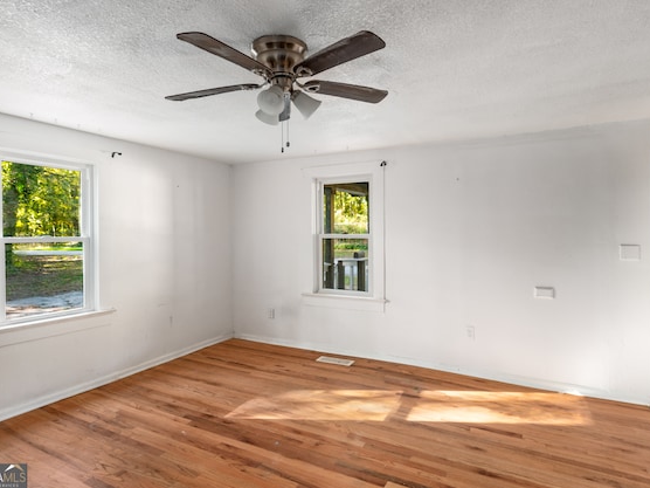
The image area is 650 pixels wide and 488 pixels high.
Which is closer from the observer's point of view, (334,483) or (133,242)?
(334,483)

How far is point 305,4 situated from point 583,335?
3.50 m

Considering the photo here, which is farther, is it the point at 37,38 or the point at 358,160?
the point at 358,160

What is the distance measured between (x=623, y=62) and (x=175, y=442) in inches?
141

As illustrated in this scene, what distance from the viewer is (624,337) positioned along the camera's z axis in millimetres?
3300

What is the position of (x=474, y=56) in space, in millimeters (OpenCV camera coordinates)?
(783, -983, 2056)

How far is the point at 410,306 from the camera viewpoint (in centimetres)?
422

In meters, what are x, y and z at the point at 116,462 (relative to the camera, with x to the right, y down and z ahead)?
(-1.30, 1.36, 2.45)

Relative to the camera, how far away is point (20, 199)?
325cm

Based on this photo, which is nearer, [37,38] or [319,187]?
[37,38]

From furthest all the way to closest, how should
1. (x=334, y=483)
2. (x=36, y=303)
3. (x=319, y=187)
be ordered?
(x=319, y=187)
(x=36, y=303)
(x=334, y=483)

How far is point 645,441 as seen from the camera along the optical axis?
8.58ft

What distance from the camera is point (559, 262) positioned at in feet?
11.6

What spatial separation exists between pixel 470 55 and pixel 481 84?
0.46m

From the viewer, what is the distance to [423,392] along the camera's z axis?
3486mm

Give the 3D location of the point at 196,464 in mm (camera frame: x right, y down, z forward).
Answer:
(-792, 1359, 2435)

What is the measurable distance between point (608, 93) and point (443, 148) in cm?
155

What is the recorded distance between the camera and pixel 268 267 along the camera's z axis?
5097 mm

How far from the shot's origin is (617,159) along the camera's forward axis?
3289 millimetres

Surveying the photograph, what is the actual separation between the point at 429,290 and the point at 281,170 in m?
2.34

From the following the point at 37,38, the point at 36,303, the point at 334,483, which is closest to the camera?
the point at 37,38

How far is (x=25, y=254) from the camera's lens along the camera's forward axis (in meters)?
3.27

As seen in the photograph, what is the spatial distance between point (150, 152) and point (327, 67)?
3.12 meters
